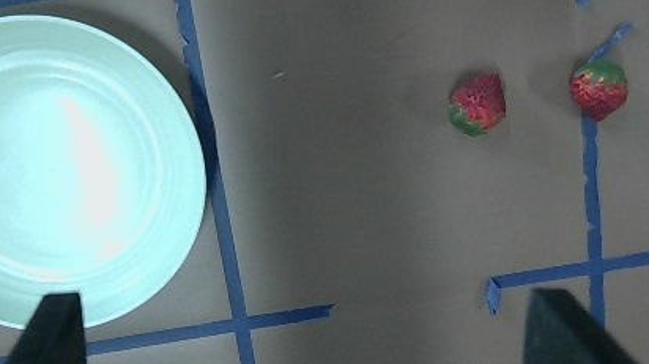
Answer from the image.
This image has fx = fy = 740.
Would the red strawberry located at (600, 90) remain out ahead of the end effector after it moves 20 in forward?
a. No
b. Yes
a
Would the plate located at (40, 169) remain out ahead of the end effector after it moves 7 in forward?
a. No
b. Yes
b
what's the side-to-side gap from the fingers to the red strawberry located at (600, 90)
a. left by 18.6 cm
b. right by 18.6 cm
b
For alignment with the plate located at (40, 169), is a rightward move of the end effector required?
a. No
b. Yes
a
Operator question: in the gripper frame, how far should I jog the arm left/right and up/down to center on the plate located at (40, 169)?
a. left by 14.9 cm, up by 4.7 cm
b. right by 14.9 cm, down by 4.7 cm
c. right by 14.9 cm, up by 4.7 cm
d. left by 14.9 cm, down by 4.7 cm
d
